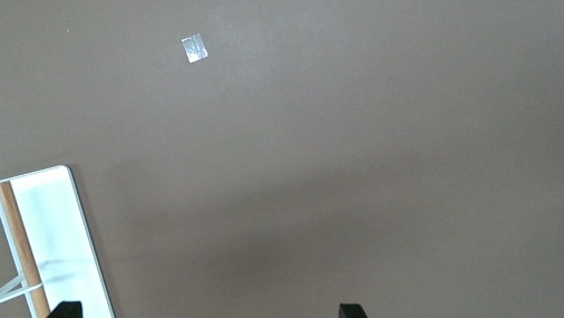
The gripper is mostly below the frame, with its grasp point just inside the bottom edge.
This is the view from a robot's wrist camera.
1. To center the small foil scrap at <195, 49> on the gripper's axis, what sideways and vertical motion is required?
Left by 45 millimetres and up by 152 millimetres.
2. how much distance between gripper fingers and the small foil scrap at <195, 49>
418 millimetres.
